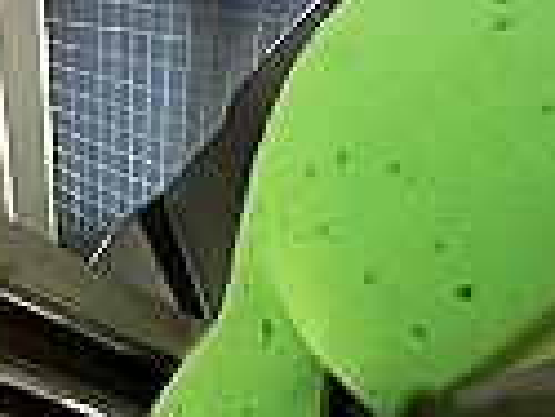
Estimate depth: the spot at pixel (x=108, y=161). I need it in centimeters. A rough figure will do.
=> 94 cm.
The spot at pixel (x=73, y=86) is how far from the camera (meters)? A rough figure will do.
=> Depth: 0.95 m.
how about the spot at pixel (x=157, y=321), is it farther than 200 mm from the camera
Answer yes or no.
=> yes
